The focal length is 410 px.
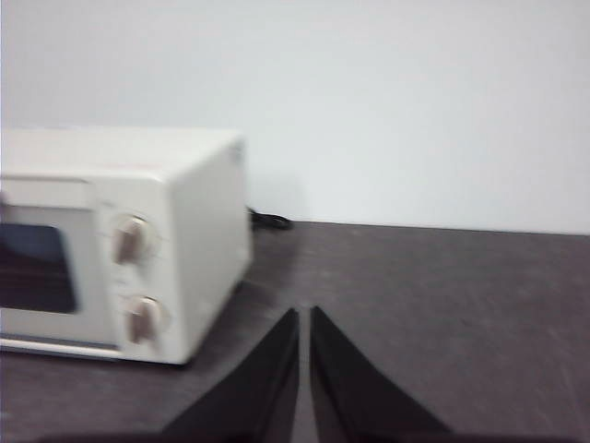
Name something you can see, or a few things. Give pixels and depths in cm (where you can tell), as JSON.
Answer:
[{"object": "oven", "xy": [139, 248], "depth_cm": 33.5}, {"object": "black cord", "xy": [266, 220]}]

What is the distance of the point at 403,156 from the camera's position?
69.7cm

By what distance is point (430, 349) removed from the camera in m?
0.44

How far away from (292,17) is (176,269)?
465mm

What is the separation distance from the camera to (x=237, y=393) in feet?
0.25

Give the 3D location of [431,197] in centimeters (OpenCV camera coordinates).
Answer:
(22.4, -3.9, 71.8)

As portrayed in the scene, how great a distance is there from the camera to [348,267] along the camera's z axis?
1.987ft

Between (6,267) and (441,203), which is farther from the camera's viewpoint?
(441,203)

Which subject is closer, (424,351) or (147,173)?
(147,173)

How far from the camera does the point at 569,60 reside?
61.2 centimetres

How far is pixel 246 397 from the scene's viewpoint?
7.6 cm

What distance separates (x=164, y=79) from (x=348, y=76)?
0.30 m

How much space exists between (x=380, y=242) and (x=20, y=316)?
0.49 m

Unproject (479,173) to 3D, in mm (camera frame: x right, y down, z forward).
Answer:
(294, -77, 692)

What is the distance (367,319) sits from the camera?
1.595 feet

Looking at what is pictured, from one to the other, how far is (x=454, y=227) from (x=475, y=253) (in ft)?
0.31

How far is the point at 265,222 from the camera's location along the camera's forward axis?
0.75m

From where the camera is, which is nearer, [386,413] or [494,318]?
[386,413]
